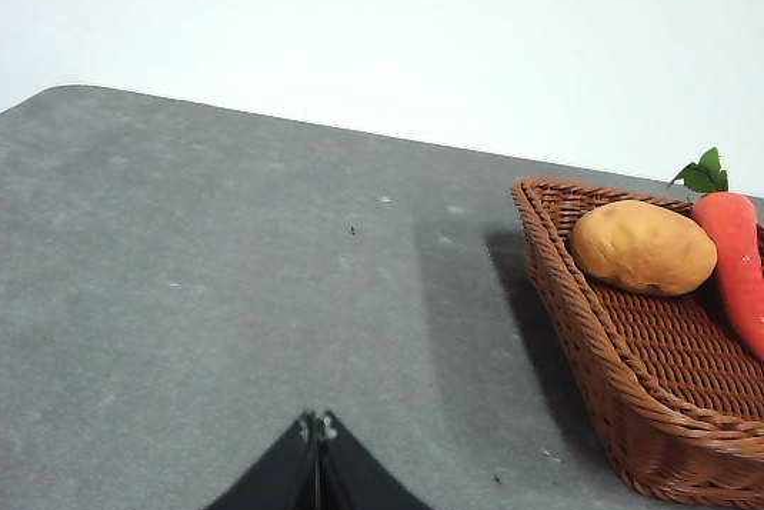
Is the orange-yellow oval fruit located at (641, 247) farther from the camera than the brown wicker basket located at (641, 366)? Answer farther if so, closer if not.
farther

Determine whether the brown wicker basket located at (641, 366) must move left or right to become horizontally centred in the image.
left

left or right: which way must the orange-yellow oval fruit located at (641, 247) shift to be centred horizontally in the frame?
left

